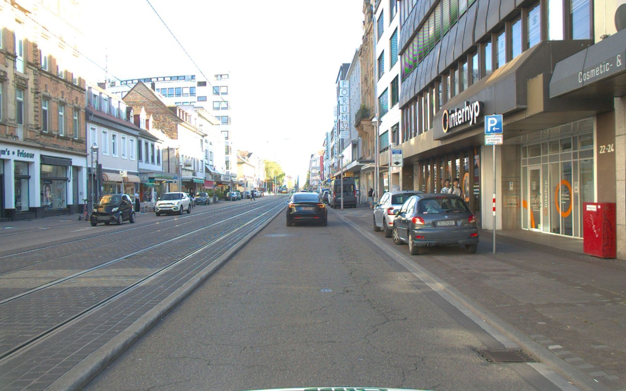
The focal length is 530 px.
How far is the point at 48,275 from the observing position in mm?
9533

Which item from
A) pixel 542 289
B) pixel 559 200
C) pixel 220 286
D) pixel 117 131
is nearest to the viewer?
pixel 542 289

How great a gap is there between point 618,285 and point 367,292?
386cm

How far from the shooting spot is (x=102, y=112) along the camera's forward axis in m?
45.1

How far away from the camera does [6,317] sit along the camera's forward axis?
20.7 feet

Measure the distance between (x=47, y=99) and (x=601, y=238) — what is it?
33715mm

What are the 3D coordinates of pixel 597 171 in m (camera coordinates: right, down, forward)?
(6.30, -0.46, 11.89)

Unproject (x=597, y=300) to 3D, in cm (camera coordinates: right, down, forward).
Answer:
(380, 141, 717)

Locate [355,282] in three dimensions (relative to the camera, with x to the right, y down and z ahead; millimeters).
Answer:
(658, 1490, 9155)

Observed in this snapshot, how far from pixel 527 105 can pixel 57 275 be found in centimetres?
1026

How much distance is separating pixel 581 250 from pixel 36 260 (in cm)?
1273

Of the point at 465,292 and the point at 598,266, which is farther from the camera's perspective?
the point at 598,266

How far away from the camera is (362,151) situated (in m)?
58.0

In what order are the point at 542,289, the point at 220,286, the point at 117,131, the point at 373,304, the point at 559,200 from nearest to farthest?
the point at 373,304, the point at 542,289, the point at 220,286, the point at 559,200, the point at 117,131

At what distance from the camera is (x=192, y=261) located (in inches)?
439

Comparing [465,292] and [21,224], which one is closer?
[465,292]

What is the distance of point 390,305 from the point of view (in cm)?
740

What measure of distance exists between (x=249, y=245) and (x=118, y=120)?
38.0 meters

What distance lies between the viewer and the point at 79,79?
39.3 meters

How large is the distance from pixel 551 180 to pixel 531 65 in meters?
6.46

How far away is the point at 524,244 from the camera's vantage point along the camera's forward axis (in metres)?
14.1

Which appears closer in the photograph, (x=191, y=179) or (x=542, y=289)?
(x=542, y=289)

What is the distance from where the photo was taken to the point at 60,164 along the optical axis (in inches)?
1391
